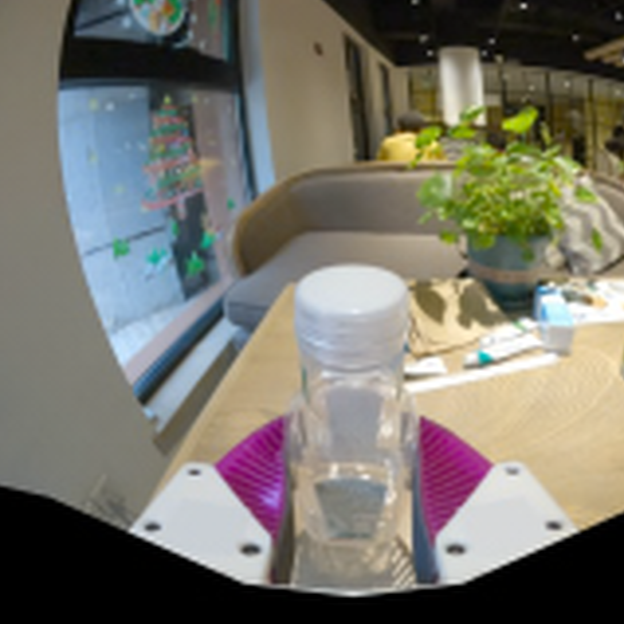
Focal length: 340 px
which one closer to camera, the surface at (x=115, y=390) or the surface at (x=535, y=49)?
surface at (x=115, y=390)
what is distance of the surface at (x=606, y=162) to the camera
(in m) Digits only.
2.435
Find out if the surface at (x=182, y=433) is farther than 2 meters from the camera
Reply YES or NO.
NO.
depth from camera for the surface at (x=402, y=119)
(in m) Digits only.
2.060
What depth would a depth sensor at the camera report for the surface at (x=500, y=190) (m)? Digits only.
0.383
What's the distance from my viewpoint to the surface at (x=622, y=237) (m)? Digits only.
0.913
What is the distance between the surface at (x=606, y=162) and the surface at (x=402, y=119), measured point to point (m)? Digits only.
2.647
